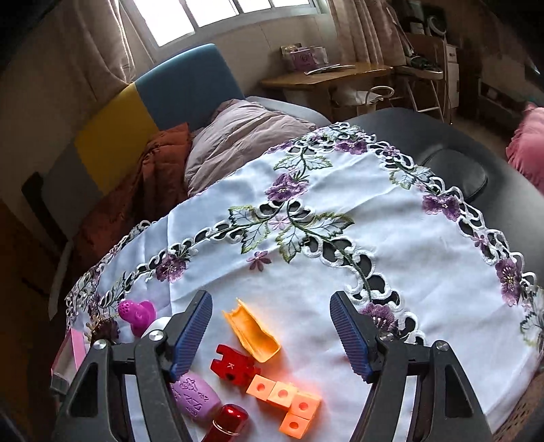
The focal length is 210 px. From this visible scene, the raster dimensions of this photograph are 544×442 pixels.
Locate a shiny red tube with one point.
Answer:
(228, 423)

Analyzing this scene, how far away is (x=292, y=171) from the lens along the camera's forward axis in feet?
1.083

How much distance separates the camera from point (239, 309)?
0.211m

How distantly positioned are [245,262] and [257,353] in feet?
0.369

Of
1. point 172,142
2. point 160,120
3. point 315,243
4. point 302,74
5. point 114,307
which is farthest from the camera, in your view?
point 302,74

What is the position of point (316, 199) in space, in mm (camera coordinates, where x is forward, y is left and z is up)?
(276, -61, 52)

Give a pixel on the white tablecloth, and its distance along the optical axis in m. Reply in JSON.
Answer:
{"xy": [391, 238], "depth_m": 0.205}

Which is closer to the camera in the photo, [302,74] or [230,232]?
[230,232]

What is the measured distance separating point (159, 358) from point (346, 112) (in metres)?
0.985

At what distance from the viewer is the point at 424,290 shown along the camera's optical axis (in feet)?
0.519

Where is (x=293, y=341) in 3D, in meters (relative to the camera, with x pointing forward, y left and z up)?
(0.178, -0.021, -0.097)

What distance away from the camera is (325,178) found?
29.3 cm

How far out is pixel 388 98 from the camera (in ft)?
2.420

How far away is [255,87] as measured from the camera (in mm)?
950

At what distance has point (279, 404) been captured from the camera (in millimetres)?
126

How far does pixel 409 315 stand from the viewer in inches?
5.96

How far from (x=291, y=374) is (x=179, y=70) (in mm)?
982

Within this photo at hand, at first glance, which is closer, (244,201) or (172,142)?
(244,201)

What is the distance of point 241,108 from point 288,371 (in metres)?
0.644
